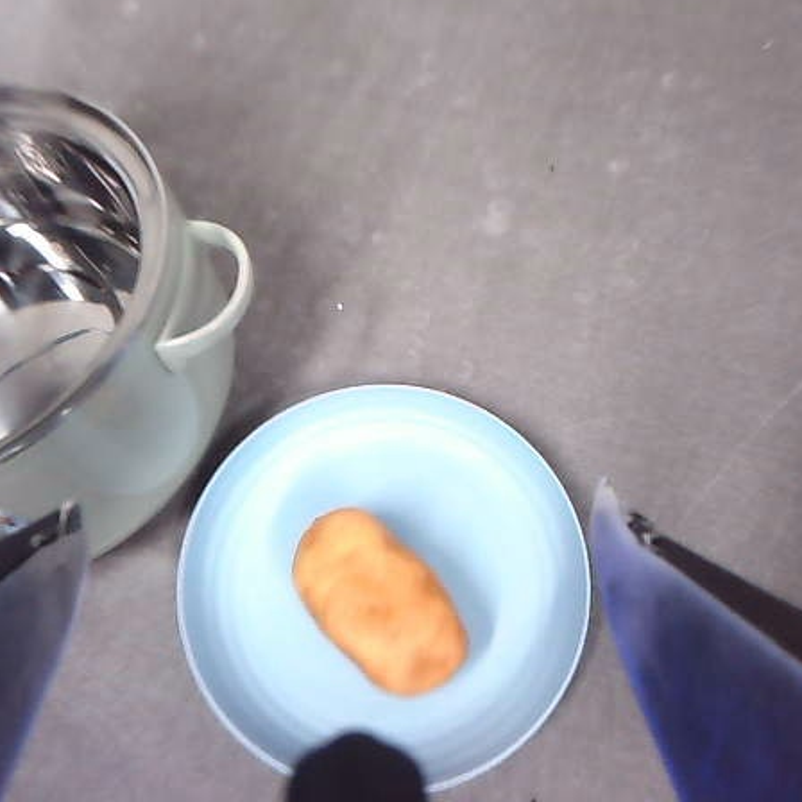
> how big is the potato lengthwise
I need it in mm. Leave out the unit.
91
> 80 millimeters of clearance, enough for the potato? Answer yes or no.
Yes.
